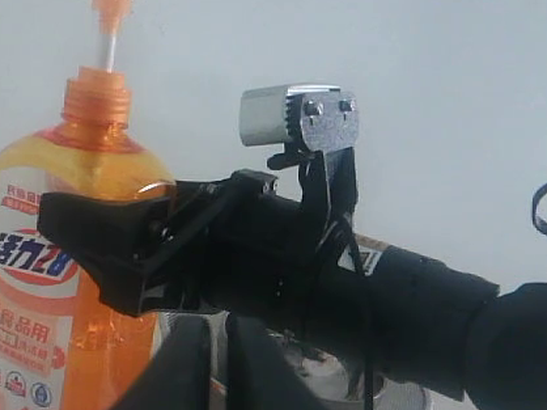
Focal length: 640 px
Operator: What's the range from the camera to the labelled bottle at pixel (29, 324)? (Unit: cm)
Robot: 34.9 centimetres
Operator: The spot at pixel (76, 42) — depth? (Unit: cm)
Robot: 60.8 centimetres
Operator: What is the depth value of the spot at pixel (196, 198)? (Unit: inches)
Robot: 12.6 inches
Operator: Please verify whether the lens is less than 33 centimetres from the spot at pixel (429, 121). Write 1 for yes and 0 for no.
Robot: 0
